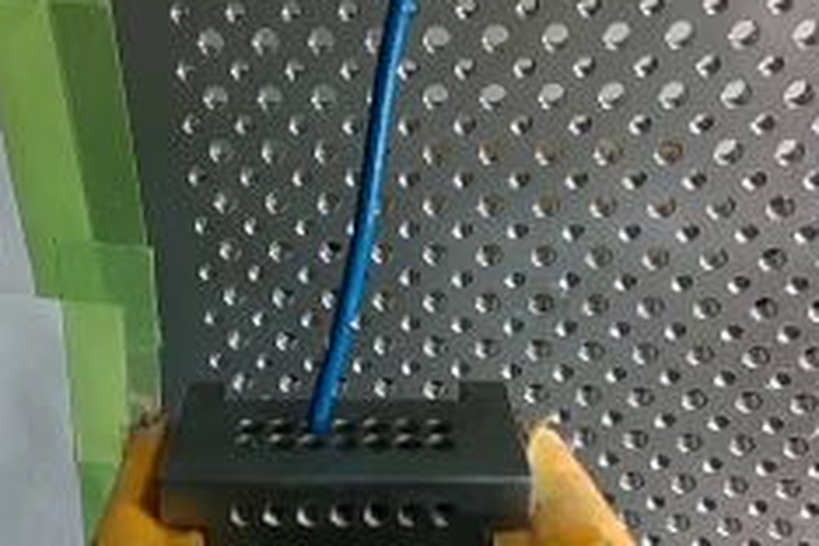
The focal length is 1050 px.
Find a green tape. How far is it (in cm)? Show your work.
Position in the image: (57, 138)
Endpoints: (21, 211), (139, 192)
Size in the image = √((139 - 21)² + (211 - 192)²) = 120 px
Real size ≈ 4.9 cm
Distance = focal length × real size / size in the image = 1050 × 4.9 / 120 = 42.9 cm
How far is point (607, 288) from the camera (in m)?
0.396
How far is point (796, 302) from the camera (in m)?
0.388
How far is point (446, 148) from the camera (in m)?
0.383
